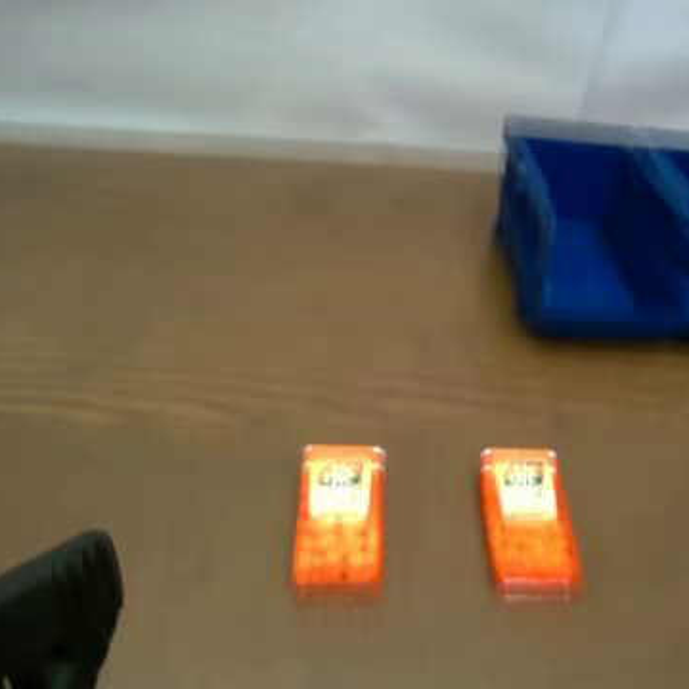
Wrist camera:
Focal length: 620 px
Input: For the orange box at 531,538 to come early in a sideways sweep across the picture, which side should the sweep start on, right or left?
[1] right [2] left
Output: [1]
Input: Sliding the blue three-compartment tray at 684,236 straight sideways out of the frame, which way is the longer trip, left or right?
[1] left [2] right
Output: [1]
